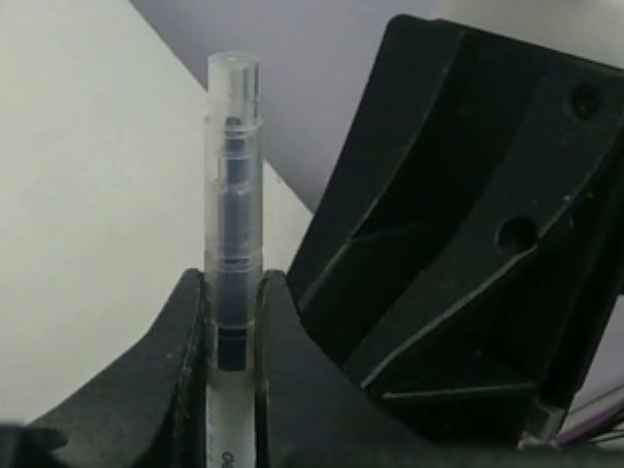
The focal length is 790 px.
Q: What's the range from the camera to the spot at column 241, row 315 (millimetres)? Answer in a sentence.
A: The spot at column 241, row 315 sits about 136 mm away.
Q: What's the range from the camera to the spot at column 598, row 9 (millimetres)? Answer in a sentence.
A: The spot at column 598, row 9 sits about 191 mm away.
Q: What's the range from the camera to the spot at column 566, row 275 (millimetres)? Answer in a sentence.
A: The spot at column 566, row 275 sits about 187 mm away.
